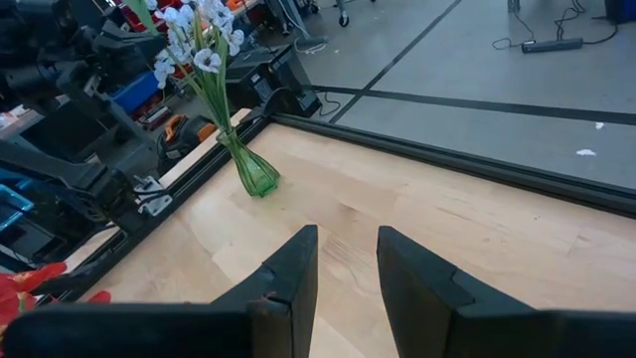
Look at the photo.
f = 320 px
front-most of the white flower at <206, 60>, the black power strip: The white flower.
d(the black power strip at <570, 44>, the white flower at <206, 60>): 2.186 m.
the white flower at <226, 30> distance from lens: 0.400 m.
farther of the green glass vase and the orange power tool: The orange power tool.
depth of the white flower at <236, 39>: 0.408 m.
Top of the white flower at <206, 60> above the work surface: 0.250 m.
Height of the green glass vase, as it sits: 0.118 m.
